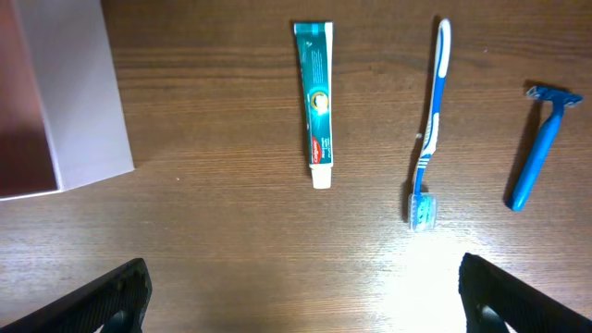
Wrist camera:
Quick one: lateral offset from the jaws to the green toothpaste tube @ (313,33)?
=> Right 1.6 centimetres
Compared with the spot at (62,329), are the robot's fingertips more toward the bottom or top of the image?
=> Top
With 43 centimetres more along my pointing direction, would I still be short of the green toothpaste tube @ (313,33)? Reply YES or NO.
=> NO
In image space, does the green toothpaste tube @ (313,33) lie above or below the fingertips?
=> Above
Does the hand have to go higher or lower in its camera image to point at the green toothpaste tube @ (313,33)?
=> Up
